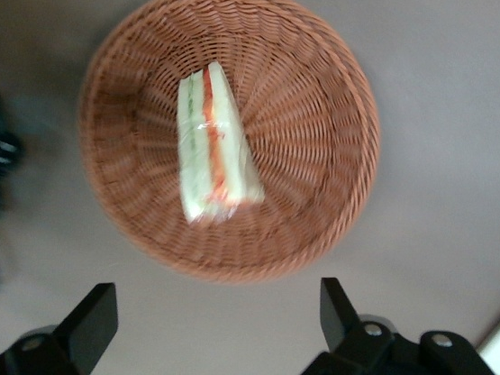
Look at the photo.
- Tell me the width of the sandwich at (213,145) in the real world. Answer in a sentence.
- I'd put it at 2.2 inches.
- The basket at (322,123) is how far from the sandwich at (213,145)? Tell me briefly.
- Estimated: 5.2 inches.
